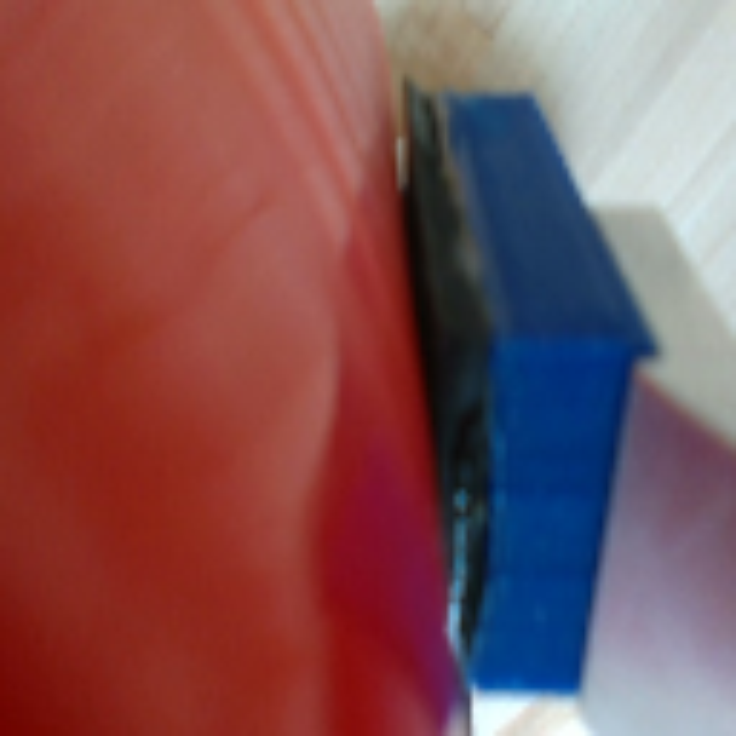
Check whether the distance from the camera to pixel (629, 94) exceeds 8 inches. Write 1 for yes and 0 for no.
1
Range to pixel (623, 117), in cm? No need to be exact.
Roughly 30 centimeters.
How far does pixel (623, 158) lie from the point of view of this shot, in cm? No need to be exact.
31 centimeters.
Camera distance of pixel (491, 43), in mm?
Close to 285 millimeters.
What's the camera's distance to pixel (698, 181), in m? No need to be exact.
Somewhere near 0.31 meters.
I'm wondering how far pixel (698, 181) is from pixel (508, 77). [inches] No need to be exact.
I'd say 4 inches.
